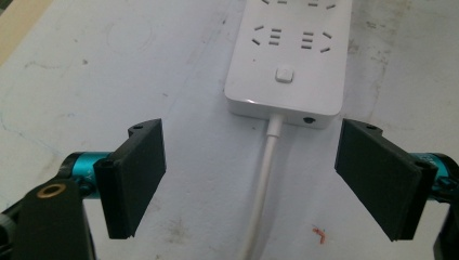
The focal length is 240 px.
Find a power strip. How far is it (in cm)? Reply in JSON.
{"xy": [286, 78], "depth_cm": 17.2}
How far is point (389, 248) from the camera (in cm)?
16.0
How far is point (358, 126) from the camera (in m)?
0.096
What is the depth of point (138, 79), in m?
0.227
